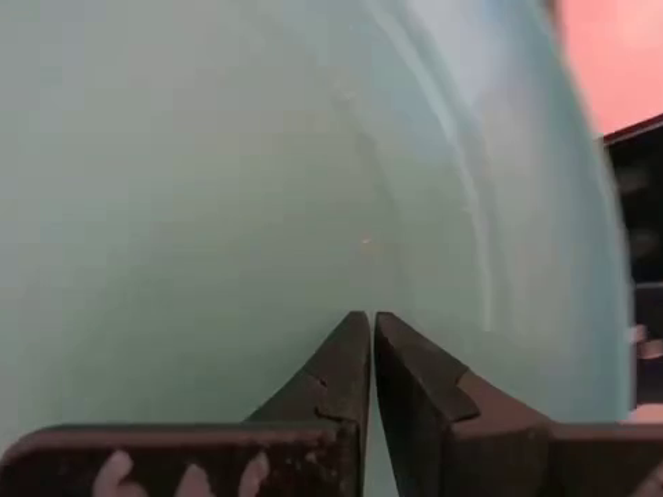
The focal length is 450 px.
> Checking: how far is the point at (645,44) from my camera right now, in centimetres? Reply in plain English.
From the viewpoint of this photo, the point at (645,44) is 24.6 centimetres away.
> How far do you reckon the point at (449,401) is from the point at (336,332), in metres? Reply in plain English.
The vector from the point at (449,401) to the point at (336,332) has a length of 0.032 metres.
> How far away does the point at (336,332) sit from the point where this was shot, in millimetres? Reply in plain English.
The camera sees the point at (336,332) at a depth of 91 millimetres.
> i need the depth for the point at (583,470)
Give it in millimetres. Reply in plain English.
The point at (583,470) sits 35 millimetres from the camera.
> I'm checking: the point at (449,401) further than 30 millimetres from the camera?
Yes.
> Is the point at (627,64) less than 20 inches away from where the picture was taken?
Yes.
